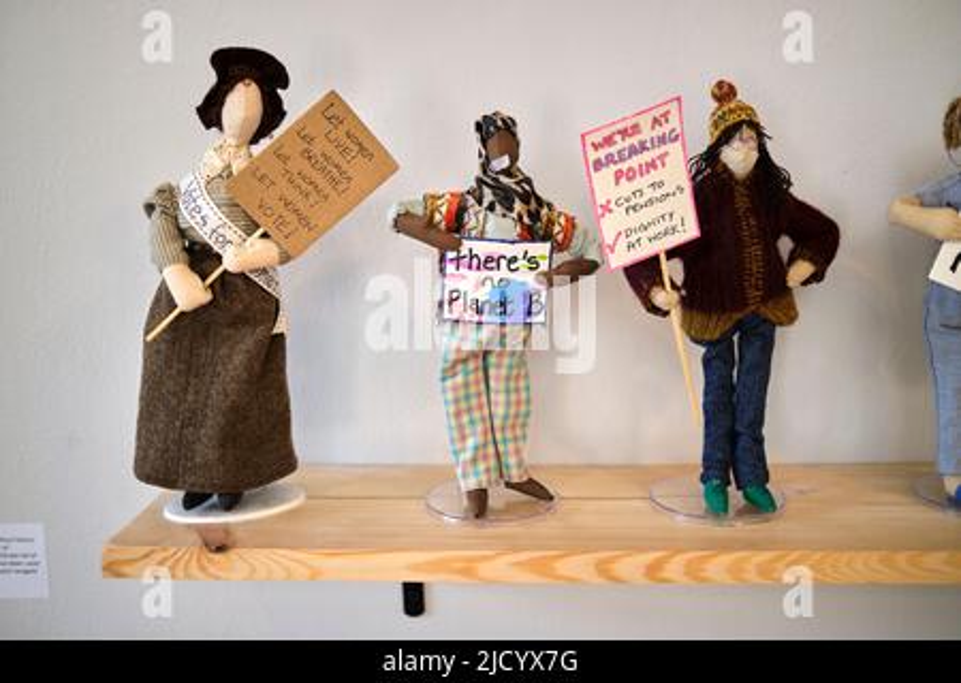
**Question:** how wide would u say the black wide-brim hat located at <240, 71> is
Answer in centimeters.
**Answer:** 5.6 cm

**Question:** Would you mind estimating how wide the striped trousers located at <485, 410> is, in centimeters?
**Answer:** 5.8 cm

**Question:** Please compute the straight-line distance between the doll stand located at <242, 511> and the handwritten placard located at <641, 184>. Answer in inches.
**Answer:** 14.3 in

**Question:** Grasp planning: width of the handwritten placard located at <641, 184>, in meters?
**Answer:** 0.069 m

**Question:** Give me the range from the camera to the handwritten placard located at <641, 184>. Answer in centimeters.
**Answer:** 89.5 cm

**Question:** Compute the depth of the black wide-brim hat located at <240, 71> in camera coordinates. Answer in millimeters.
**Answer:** 893 mm

